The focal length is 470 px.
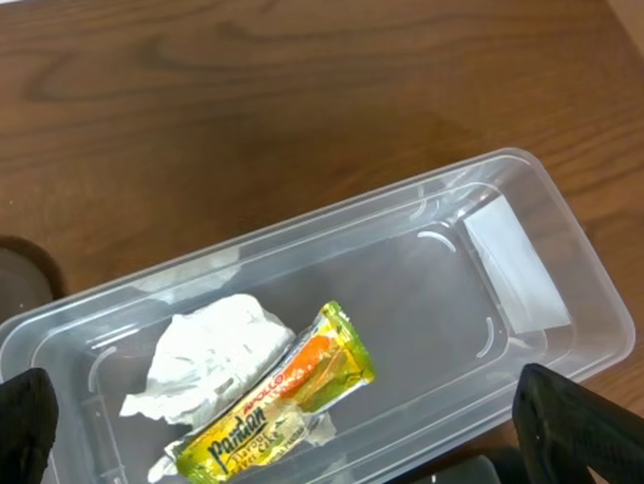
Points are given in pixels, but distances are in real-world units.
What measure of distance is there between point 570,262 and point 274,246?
0.173m

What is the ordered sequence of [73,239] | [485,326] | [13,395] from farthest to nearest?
[485,326] → [73,239] → [13,395]

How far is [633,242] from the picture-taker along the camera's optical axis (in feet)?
1.337

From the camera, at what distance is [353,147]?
383 mm

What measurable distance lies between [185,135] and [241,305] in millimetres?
147

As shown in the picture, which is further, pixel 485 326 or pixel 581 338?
pixel 485 326

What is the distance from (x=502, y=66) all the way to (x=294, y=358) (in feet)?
1.080

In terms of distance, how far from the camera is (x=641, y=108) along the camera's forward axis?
451 millimetres

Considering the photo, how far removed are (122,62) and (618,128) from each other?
43.6 cm

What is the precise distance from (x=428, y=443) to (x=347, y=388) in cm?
6.9

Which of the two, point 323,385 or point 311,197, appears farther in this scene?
point 311,197

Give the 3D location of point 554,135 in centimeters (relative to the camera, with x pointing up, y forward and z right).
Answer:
(9.2, 42.4, 20.1)

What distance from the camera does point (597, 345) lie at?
0.280 metres

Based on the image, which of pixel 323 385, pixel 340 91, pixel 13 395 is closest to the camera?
pixel 13 395

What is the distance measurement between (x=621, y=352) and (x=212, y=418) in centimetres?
22.9

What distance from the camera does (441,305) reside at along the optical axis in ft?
1.170

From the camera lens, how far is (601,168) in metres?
0.423

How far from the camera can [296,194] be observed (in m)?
0.361

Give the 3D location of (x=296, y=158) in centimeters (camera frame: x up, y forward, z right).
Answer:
(6.6, 37.0, -2.1)

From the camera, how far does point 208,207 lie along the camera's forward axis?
344mm

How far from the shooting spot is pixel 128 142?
0.347m

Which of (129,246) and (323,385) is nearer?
(323,385)

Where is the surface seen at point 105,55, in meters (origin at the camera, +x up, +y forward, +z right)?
(0.154, 0.365, -0.178)
